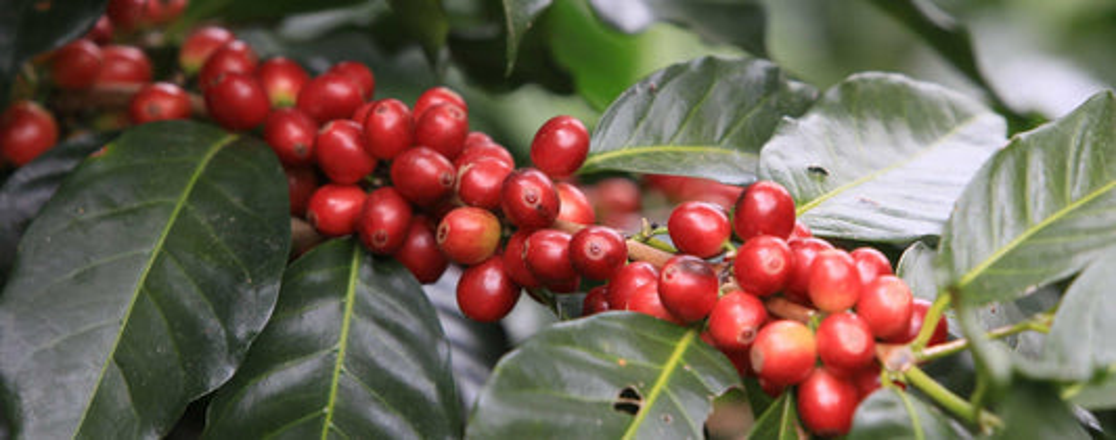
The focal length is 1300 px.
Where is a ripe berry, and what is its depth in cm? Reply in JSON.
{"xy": [689, 288], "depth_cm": 27.0}
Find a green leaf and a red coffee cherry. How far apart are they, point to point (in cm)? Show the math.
Green leaf: at (882, 158), depth ~ 33.5 cm
Red coffee cherry: at (486, 292), depth ~ 31.0 cm
Difference in the image plane ~ 10.6 cm
Depth difference = 33.5 - 31.0 = 2.5 cm
Straight-line distance = sqrt(difference in the image plane**2 + depth difference**2) = sqrt(10.6**2 + 2.5**2) = 10.9 cm
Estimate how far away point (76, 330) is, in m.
0.300
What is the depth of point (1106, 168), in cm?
28.0
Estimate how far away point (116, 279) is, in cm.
30.9
